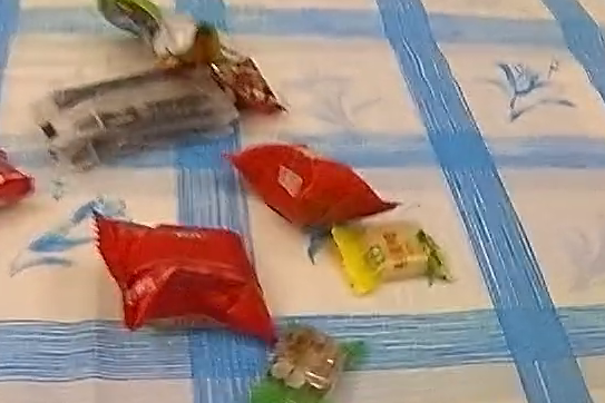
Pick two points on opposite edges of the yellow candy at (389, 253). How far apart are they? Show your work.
Physical span ≈ 4.2 cm
Edges: (337, 263), (437, 244)
Span in the image = √((437 - 337)² + (263 - 244)²) = 102 px
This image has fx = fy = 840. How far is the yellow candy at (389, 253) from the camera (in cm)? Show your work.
Distance from the camera = focal length × physical span / span in the image = 840 × 4.2 / 102 = 34.6 cm
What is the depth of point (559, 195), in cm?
37.3
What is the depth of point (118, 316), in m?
0.303
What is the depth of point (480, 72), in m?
0.440
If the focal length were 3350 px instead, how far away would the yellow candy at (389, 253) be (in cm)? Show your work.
Distance from the camera = focal length × physical span / span in the image = 3350 × 4.2 / 102 = 137.9 cm
